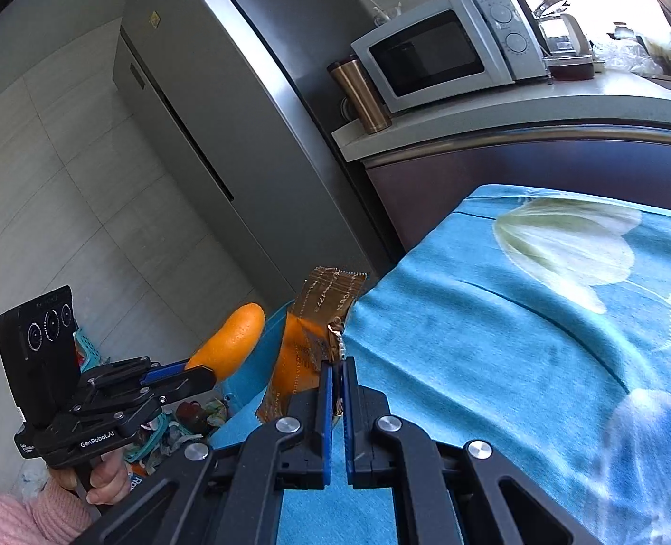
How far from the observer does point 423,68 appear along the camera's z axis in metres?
0.574

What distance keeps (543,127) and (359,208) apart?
1.626ft

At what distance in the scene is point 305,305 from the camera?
0.148 m

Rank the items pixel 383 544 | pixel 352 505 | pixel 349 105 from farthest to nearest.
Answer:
1. pixel 349 105
2. pixel 352 505
3. pixel 383 544

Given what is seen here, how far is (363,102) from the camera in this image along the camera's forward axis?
23.49 inches

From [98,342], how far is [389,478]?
1515 millimetres

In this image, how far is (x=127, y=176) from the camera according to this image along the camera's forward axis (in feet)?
3.622

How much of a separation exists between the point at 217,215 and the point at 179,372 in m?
1.171

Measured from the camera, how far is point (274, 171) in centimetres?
75.1

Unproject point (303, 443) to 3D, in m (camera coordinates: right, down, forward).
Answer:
(-0.009, 0.048, 0.072)

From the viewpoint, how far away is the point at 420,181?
608 millimetres

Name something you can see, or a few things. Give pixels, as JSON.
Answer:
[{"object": "microwave", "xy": [446, 54]}]

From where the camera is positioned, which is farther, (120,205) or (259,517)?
(120,205)

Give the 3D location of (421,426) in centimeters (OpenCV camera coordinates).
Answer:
(5.3, 9.3, 15.5)

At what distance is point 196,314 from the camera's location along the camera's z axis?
4.524ft

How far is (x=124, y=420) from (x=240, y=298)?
1470 millimetres

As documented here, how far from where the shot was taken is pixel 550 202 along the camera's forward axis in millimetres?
241

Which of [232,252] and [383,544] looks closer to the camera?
[383,544]
